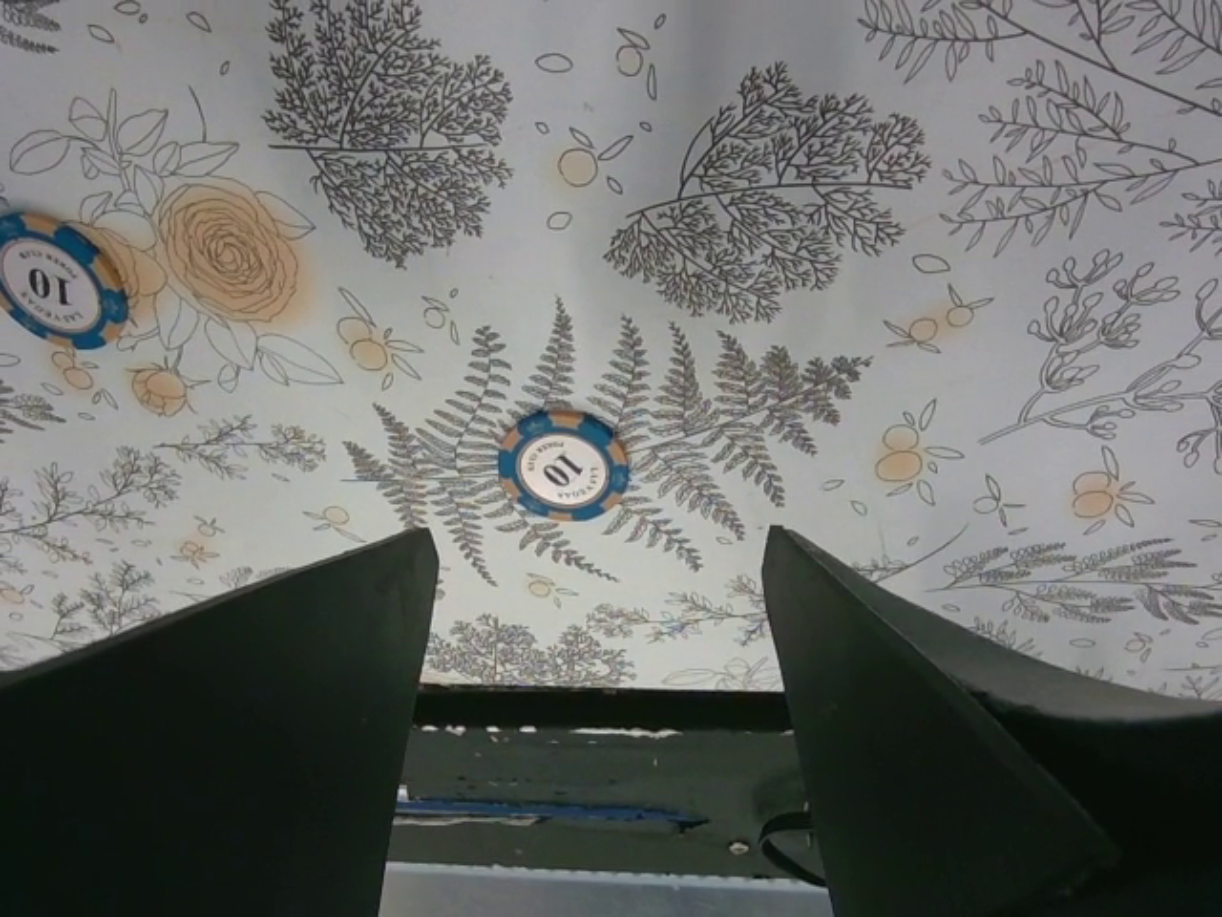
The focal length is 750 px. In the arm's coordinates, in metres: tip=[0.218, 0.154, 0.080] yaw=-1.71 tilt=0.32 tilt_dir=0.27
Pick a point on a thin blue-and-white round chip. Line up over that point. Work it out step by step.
Thin blue-and-white round chip: pixel (562, 463)
Spot straight below the gripper: (631, 380)
Offset right in the image ≈ -0.019 m
Offset up in the image ≈ -0.028 m
Image right, in the arm's axes = (cos(yaw), sin(yaw)) = (cos(-1.71), sin(-1.71)) = (-0.139, -0.990)
Image up, in the arm's axes = (-sin(yaw), cos(yaw)) = (0.990, -0.139)
Move = offset right * image right + offset up * image up = -0.019 * (-0.139, -0.990) + (-0.028) * (0.990, -0.139) = (-0.025, 0.023) m
Goal = tip + move = (0.218, 0.154) + (-0.025, 0.023) = (0.193, 0.177) m
Length of the move = sqrt((-0.025)^2 + 0.023^2) = 0.034 m
Lined up to begin with (within 0.02 m)? 0.034 >= 0.02, so no
